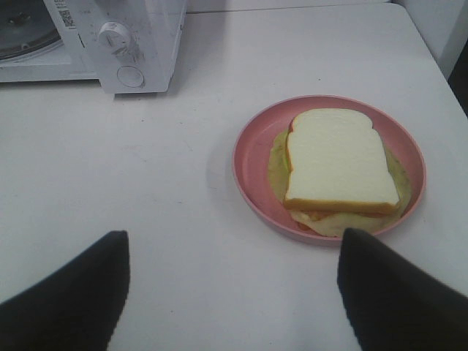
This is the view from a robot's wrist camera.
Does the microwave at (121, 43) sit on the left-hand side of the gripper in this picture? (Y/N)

Y

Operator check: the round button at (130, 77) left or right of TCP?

left

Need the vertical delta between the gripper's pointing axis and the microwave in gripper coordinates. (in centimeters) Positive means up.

+4.6

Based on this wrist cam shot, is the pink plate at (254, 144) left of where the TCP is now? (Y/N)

N

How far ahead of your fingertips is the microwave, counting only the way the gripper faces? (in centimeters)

37.0

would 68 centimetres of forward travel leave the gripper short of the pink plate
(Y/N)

N

